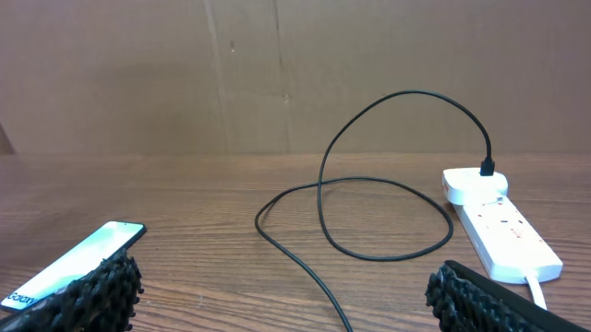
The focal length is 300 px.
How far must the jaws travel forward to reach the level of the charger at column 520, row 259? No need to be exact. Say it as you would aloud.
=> One hundred fifty-nine millimetres.
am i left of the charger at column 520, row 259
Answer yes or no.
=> Yes.
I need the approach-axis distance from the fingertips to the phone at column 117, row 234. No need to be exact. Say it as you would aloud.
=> Two hundred seventy-five millimetres.
